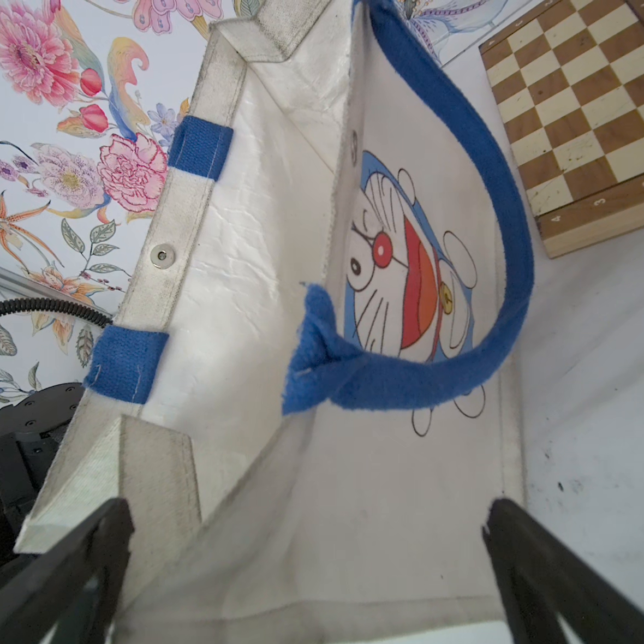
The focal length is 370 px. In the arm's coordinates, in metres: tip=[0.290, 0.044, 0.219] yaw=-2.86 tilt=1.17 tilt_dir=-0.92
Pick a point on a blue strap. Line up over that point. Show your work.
Blue strap: at (201, 144)
Where the gripper would land: (519, 551)
Gap right in the picture ≈ -0.090 m
Gap up in the picture ≈ 0.220 m
Picture right, in the arm's axes = (cos(yaw), sin(yaw)) = (cos(-2.86), sin(-2.86)) = (-0.961, -0.278)
Picture up, in the arm's axes = (-sin(yaw), cos(yaw)) = (0.278, -0.961)
Move = gap right · picture right + gap up · picture up = -0.090 · (-0.961, -0.278) + 0.220 · (0.278, -0.961) = (0.148, -0.186) m
Target = tip + move = (0.290, 0.044) + (0.148, -0.186) = (0.438, -0.142) m
Distance to move = √(0.148² + (-0.186)²) = 0.238 m
Lined up to begin with (within 0.02 m)? 0.238 ≥ 0.02, so no
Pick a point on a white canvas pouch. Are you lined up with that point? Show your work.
White canvas pouch: at (371, 201)
Where the gripper would land: (519, 551)
Gap right in the picture ≈ 0.017 m (measured parallel to the ground, though from here the point appears left of the landing spot)
Gap up in the picture ≈ 0.122 m
Picture right, in the arm's axes = (cos(yaw), sin(yaw)) = (cos(-2.86), sin(-2.86)) = (-0.961, -0.278)
Picture up, in the arm's axes = (-sin(yaw), cos(yaw)) = (0.278, -0.961)
Move = gap right · picture right + gap up · picture up = 0.017 · (-0.961, -0.278) + 0.122 · (0.278, -0.961) = (0.018, -0.122) m
Target = tip + move = (0.290, 0.044) + (0.018, -0.122) = (0.308, -0.078) m
Distance to move = √(0.018² + (-0.122)²) = 0.123 m
Lined up (within 0.02 m)? 0.123 ≥ 0.02, so no
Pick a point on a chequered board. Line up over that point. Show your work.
Chequered board: at (604, 114)
Where the gripper would land: (519, 551)
Gap right in the picture ≈ 0.137 m
Gap up in the picture ≈ 0.250 m
Picture right, in the arm's axes = (cos(yaw), sin(yaw)) = (cos(-2.86), sin(-2.86)) = (-0.961, -0.278)
Picture up, in the arm's axes = (-sin(yaw), cos(yaw)) = (0.278, -0.961)
Move = gap right · picture right + gap up · picture up = 0.137 · (-0.961, -0.278) + 0.250 · (0.278, -0.961) = (-0.062, -0.278) m
Target = tip + move = (0.290, 0.044) + (-0.062, -0.278) = (0.228, -0.234) m
Distance to move = √((-0.062)² + (-0.278)²) = 0.285 m
Lined up to begin with (within 0.02 m)? 0.285 ≥ 0.02, so no
